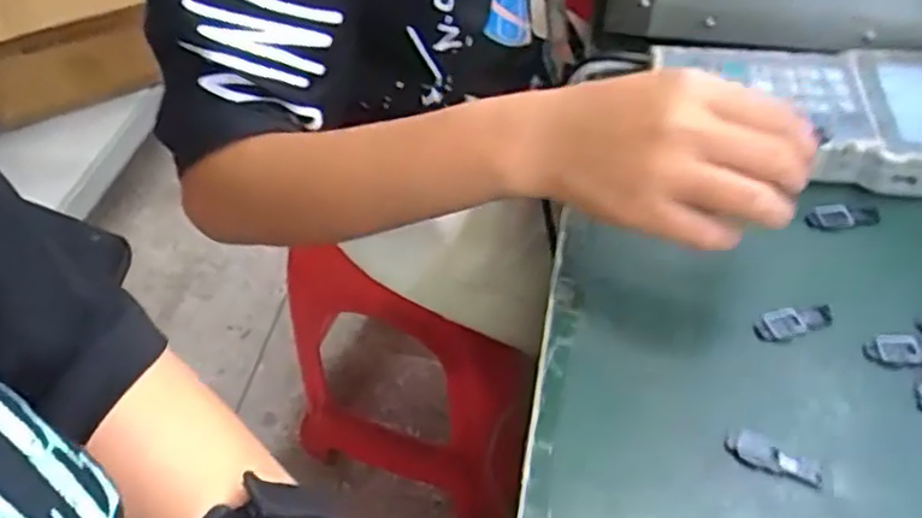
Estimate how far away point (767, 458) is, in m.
0.326
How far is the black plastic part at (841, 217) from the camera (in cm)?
43.0
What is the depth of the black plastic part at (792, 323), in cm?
37.9
